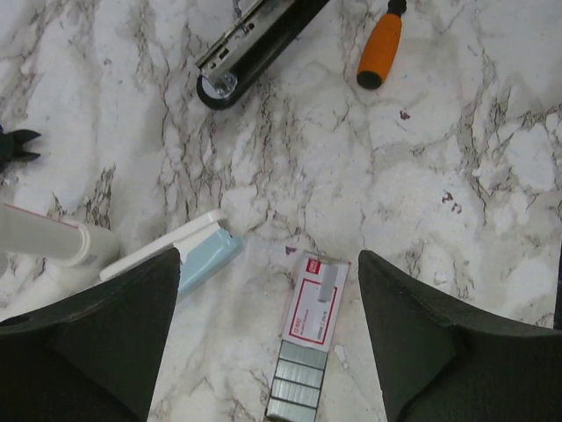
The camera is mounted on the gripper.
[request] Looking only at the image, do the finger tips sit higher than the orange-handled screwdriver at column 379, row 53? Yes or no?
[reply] No.
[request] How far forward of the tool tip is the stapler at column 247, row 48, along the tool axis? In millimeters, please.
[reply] 149 mm.
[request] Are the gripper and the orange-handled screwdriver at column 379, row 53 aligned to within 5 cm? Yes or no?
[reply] No.
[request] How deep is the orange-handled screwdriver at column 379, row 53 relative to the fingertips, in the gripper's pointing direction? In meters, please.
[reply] 0.202 m.
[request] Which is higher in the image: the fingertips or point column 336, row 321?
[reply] The fingertips.
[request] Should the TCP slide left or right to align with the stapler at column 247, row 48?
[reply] Left.
